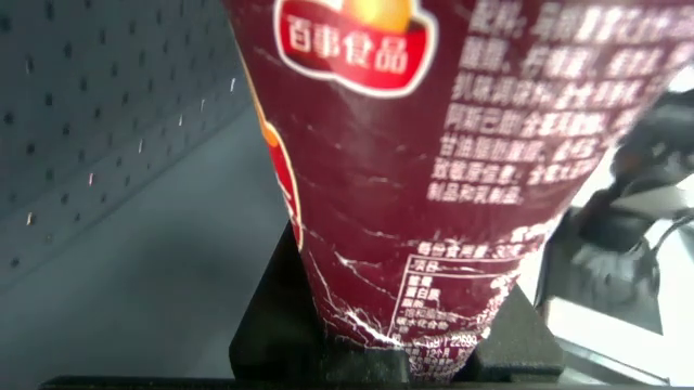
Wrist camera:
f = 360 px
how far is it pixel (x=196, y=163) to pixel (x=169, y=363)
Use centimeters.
19.2
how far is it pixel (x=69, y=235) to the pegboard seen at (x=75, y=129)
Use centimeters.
8.7
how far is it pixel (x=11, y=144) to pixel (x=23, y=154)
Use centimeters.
1.0
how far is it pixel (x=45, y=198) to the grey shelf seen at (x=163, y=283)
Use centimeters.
10.1
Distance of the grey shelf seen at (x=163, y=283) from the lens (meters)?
0.272
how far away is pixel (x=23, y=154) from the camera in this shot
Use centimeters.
22.5
